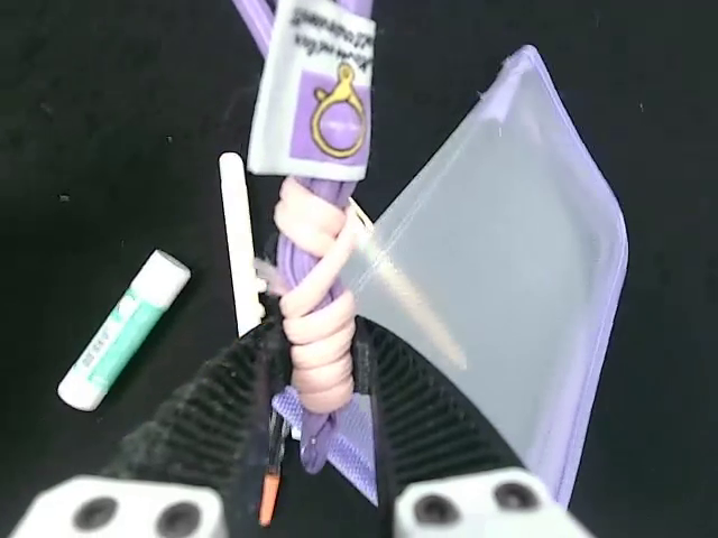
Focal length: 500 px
quick check: the point at column 586, row 284 or the point at column 40, row 229 closer to cam?
I'd say the point at column 40, row 229.

Estimate the camera's range to the point at column 240, row 122. No need to be exact.
The point at column 240, row 122 sits about 258 mm away.

How far does the point at column 397, row 402 lie from the point of view of this shot? No need to be exact.
I'd say 104 mm.

Guess how far the point at column 647, row 401 is from the lens. No need to be exact.
I'd estimate 300 mm.

Range to the point at column 579, row 52? No need to be exact.
Roughly 282 mm from the viewpoint.

For this image, determine the depth of the point at column 150, row 367. No need to be exact.
It's 260 mm away.

distance from the point at column 150, row 367 to the point at column 397, row 402? No need to be exact.
197 mm

